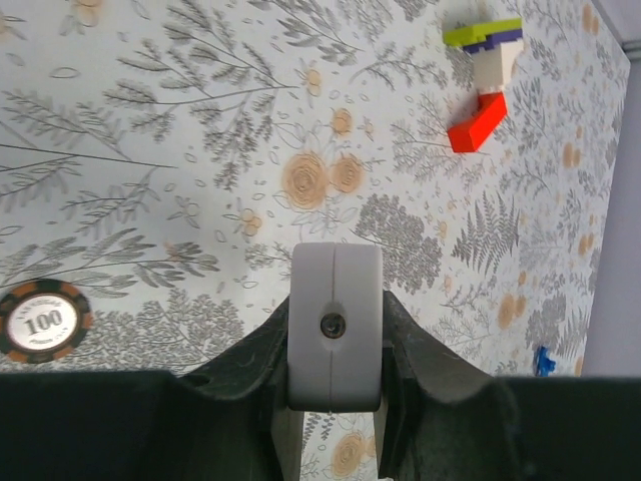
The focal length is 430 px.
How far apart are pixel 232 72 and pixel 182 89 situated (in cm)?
3.4

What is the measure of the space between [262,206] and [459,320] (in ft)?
0.923

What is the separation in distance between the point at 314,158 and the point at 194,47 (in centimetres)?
10.4

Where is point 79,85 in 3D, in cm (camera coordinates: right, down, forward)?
(-11.4, -7.3, 21.2)

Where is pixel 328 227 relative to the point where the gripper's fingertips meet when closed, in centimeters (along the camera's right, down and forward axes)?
(-0.3, -3.0, 17.4)

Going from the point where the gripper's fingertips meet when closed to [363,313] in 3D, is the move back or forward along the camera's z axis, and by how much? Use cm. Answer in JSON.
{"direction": "back", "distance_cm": 5.3}

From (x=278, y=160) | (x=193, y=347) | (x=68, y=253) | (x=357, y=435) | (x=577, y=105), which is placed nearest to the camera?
(x=68, y=253)

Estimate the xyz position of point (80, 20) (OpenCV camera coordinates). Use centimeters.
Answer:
(-11.2, -10.3, 20.9)

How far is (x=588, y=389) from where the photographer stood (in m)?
0.032

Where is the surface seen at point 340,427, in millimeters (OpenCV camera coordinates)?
(17, 156, 357)

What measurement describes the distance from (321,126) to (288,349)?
23.8 cm

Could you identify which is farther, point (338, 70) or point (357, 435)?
point (357, 435)

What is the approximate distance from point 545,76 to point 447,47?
0.739 ft

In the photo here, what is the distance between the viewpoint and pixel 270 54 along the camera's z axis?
0.276 meters

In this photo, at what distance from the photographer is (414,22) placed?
359mm

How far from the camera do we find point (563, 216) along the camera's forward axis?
63.1 centimetres

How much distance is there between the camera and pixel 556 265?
24.92 inches

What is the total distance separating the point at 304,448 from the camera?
1.096 ft

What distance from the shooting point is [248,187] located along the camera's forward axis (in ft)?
0.907

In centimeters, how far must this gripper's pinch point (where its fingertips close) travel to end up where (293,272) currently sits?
5.4

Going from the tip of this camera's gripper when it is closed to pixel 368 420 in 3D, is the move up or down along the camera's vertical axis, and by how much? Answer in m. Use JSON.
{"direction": "down", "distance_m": 0.140}

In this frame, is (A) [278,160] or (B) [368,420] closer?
(A) [278,160]

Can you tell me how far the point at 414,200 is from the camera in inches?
15.22

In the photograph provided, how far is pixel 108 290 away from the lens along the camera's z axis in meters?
0.230

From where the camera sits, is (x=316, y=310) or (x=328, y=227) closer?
(x=316, y=310)

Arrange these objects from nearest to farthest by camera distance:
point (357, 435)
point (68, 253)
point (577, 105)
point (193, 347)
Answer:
1. point (68, 253)
2. point (193, 347)
3. point (357, 435)
4. point (577, 105)

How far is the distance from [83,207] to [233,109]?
0.329 ft
